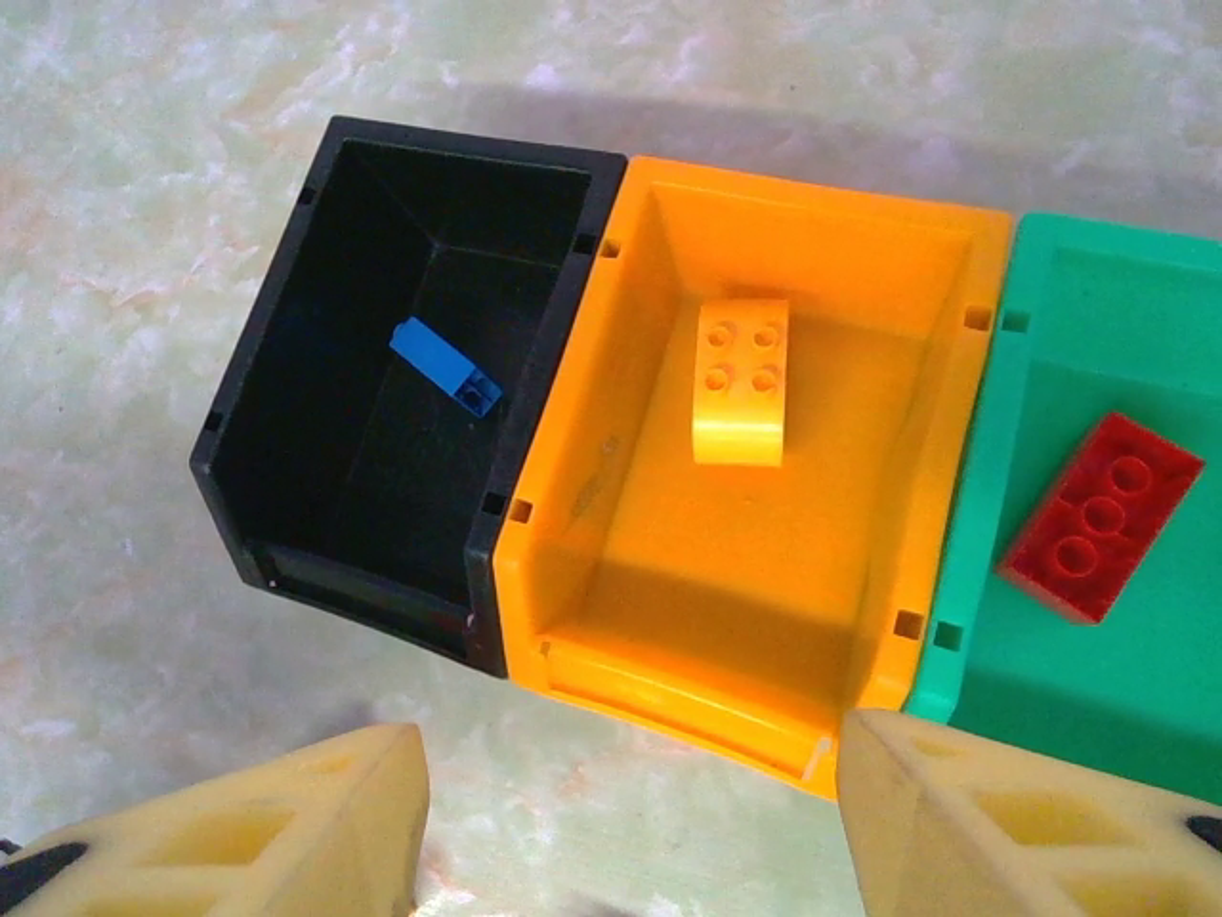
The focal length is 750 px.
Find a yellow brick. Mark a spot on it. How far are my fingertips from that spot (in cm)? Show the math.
Where the fingertips would meet: at (630, 751), depth: about 9.3 cm
Yellow brick: at (739, 379), depth: about 25.9 cm
Ahead = object depth - fingertip depth = 25.9 - 9.3 = 16.6 cm
Right of the fingertips: about 4.1 cm
Down from the fingertips: about -6.4 cm
Total distance = sqrt(ahead^2 + right^2 + down^2) = sqrt(16.6^2 + 4.1^2 + (-6.4)^2) = 18.3 cm
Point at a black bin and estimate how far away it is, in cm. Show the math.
Pixel: (287, 363)
Edges: (336, 615), (449, 135)
Apparent size = sqrt((449 - 336)^2 + (615 - 135)^2) = 493 px
Actual size: about 18.3 cm
Distance from the camera = focal length * actual size / apparent size = 750 * 18.3 / 493 = 27.8 cm
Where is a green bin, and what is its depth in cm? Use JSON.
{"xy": [1091, 688], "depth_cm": 24.7}
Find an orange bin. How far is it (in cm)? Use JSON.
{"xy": [575, 461], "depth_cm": 23.9}
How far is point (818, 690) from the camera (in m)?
0.263
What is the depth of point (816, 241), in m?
0.243
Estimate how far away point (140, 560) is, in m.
0.347
